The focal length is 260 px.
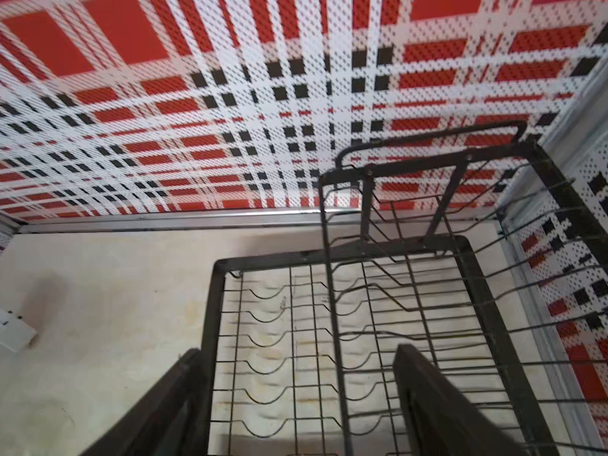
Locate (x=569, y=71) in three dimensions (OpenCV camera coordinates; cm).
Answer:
(31.1, -17.3, 30.1)

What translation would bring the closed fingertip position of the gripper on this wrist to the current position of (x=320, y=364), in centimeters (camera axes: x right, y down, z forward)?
(2.8, 14.6, 29.9)

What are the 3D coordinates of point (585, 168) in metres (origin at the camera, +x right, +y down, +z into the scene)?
(0.386, -0.076, 0.355)

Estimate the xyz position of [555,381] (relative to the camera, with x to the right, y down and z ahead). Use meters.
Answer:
(0.340, 0.194, 0.353)

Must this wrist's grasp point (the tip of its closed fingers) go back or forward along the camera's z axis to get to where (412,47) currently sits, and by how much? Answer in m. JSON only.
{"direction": "forward", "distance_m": 0.201}

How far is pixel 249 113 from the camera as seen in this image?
1.287ft

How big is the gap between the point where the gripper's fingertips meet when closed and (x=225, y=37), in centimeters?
34.5

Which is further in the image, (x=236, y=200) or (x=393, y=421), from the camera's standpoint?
(x=236, y=200)

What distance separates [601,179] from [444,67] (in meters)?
0.249

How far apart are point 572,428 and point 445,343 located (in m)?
0.153

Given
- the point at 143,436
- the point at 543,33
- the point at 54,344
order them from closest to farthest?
the point at 143,436
the point at 543,33
the point at 54,344

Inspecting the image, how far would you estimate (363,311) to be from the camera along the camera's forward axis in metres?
0.423

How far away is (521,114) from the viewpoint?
1.154 ft

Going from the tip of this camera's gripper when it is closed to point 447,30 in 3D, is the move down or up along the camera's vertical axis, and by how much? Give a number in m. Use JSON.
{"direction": "up", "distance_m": 0.252}

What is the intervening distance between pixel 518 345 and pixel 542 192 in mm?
232

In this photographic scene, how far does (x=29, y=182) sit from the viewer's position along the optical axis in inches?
22.11

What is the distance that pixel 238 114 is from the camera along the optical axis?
1.296ft

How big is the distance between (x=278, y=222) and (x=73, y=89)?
15.17 inches

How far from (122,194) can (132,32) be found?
39.7cm

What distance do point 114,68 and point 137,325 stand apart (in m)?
0.401

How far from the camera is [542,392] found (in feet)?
1.119

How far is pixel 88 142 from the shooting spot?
1.505 ft

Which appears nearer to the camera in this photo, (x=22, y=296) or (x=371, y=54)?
(x=371, y=54)

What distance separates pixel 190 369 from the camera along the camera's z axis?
8.8cm

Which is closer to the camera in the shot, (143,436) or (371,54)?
(143,436)

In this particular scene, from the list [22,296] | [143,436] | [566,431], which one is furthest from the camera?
[22,296]

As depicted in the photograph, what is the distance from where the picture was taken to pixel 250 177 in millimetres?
527
